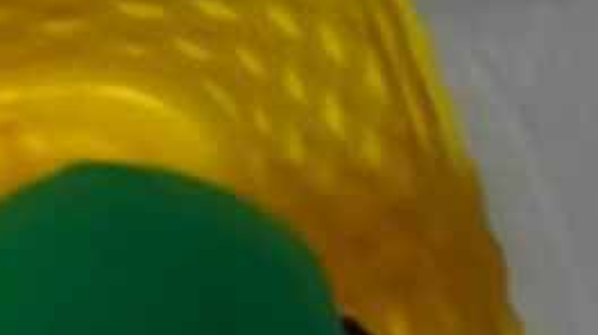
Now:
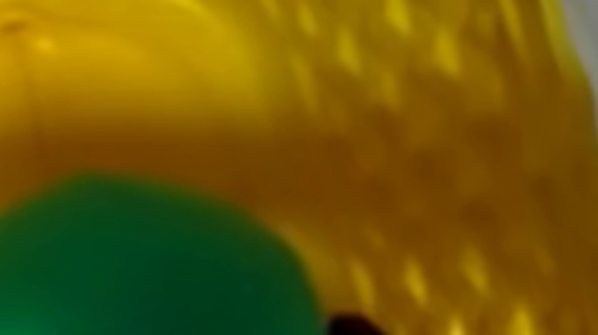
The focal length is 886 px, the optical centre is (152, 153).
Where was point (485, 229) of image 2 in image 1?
[405, 297]
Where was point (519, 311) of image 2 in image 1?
out of view
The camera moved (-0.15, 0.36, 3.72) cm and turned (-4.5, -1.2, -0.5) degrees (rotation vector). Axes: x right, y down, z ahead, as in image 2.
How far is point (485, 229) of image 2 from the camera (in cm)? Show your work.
Same point in image 1: (405, 297)
Lens distortion: too large to triangulate
Estimated depth ≈ 16.4 cm
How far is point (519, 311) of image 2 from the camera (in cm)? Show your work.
Same point in image 1: out of view, so can't triangulate
Estimated depth ≈ 15.7 cm
